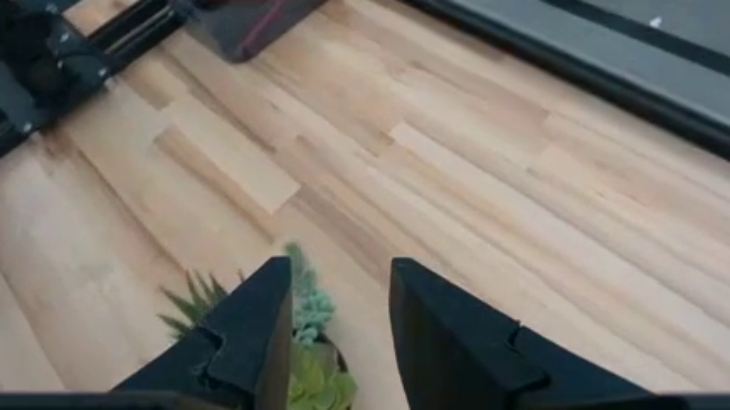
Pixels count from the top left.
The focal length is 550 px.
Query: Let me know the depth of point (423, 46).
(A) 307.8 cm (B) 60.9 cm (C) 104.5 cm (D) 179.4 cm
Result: B
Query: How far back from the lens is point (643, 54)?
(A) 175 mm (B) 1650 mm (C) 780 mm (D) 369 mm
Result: B
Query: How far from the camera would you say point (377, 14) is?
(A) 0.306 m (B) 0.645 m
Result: B
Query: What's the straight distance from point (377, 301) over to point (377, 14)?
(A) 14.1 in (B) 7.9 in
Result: A
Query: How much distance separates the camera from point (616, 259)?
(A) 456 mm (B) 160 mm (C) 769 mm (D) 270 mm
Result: A
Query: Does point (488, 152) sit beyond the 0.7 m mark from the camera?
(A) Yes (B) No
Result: B
